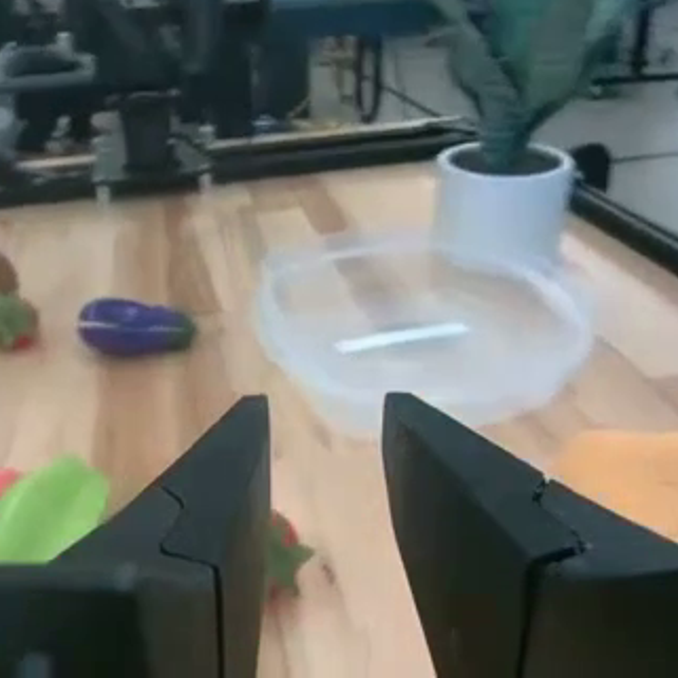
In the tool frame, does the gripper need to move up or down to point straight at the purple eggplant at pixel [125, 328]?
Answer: down
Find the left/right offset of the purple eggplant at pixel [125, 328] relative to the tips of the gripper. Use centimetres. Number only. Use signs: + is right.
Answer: -10
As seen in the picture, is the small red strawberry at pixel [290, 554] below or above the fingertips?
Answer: below
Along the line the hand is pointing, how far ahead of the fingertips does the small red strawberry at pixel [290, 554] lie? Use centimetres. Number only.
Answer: 12
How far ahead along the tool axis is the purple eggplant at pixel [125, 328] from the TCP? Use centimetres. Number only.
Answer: 30
